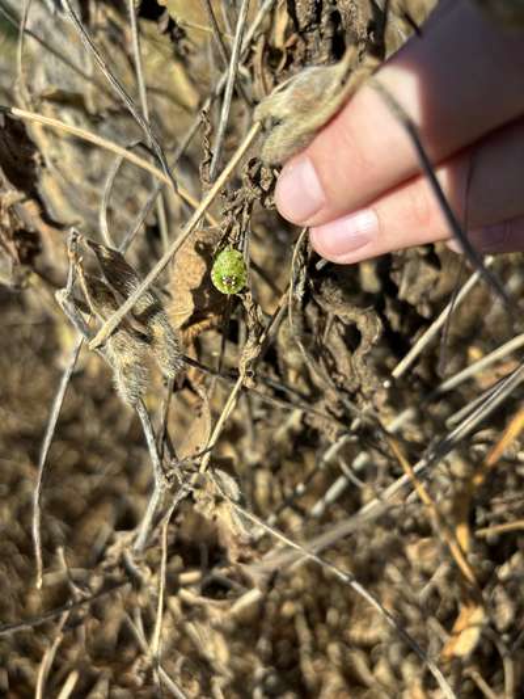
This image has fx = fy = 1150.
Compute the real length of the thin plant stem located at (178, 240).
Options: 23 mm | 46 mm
46 mm
